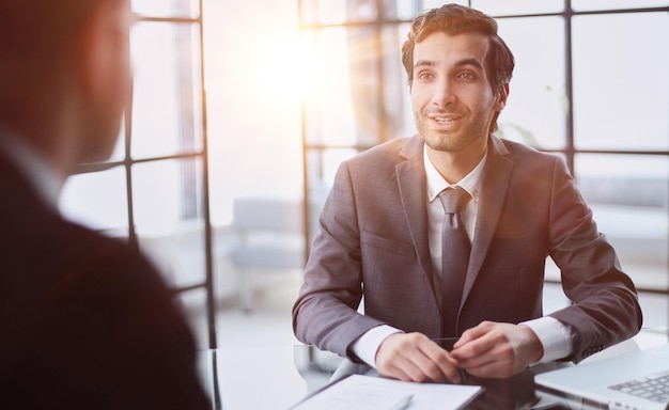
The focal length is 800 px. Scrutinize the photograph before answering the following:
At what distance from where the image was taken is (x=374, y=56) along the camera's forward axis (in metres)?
3.78

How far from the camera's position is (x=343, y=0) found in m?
3.95

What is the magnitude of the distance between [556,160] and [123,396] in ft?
4.54

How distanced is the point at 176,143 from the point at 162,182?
33cm

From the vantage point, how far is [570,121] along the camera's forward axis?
3074mm

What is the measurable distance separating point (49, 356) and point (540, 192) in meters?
1.37

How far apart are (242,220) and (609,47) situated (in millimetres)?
2704

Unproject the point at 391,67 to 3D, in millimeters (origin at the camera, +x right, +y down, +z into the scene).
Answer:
(271, -650, 3781)

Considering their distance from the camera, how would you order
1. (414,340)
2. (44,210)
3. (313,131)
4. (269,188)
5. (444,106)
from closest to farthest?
(44,210) < (414,340) < (444,106) < (313,131) < (269,188)

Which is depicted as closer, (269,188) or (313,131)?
(313,131)

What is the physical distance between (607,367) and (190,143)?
4.26m

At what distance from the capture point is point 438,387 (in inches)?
52.4

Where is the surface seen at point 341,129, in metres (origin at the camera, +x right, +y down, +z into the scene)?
(0.04, -0.38, 4.06)

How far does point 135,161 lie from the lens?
3041mm

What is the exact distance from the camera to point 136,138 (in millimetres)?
4434

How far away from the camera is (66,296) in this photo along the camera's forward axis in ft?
2.18

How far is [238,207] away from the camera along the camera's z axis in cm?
537

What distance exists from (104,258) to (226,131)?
5516 millimetres

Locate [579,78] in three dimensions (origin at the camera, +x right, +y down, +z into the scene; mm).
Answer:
(1291, -667, 4207)

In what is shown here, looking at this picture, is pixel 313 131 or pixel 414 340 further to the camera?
pixel 313 131

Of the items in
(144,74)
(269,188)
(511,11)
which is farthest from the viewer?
(269,188)

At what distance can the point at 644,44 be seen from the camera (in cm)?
335

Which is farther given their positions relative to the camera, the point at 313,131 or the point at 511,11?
the point at 313,131
